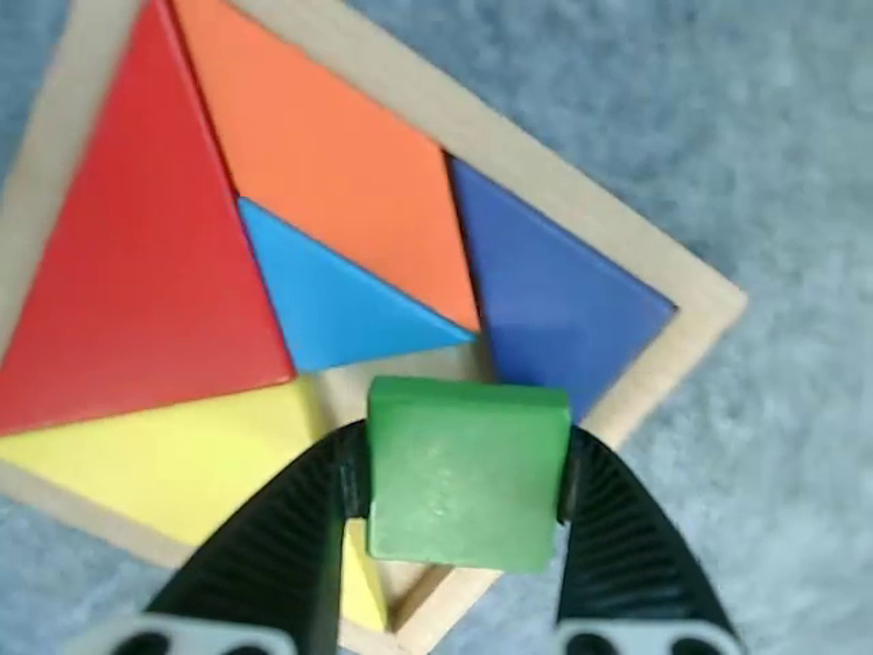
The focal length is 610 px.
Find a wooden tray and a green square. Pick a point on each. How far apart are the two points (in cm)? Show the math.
Wooden tray: pixel (684, 307), depth ≈ 11.5 cm
Green square: pixel (468, 471), depth ≈ 11.0 cm
Difference across the image ≈ 5.0 cm
Depth difference = 11.5 - 11.0 = 0.5 cm
Total distance = sqrt(difference across the image^2 + depth difference^2) = sqrt(5.0^2 + 0.5^2) = 5.0 cm
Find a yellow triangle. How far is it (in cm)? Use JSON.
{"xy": [178, 466], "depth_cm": 12.8}
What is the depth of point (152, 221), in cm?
10.7
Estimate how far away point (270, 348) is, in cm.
11.6
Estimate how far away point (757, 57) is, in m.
0.106
